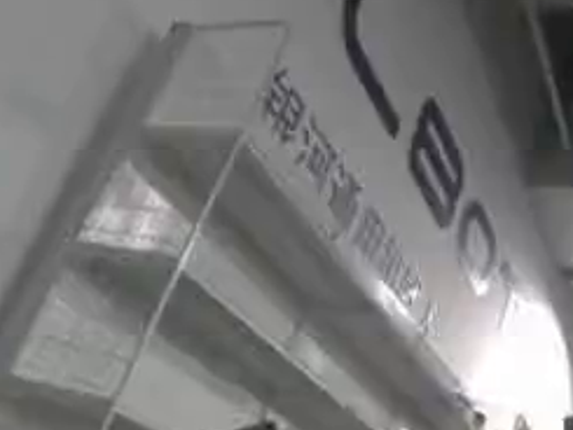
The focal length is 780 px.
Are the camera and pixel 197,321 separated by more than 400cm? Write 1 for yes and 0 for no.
0

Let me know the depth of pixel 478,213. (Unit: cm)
The camera is 357.7cm from pixel 478,213.

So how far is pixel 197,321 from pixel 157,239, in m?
I'd say 0.213m.

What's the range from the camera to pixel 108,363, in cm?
Approximately 175.4cm.

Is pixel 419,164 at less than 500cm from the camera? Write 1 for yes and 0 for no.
1

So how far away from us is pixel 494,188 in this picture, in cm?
About 373.4cm from the camera.

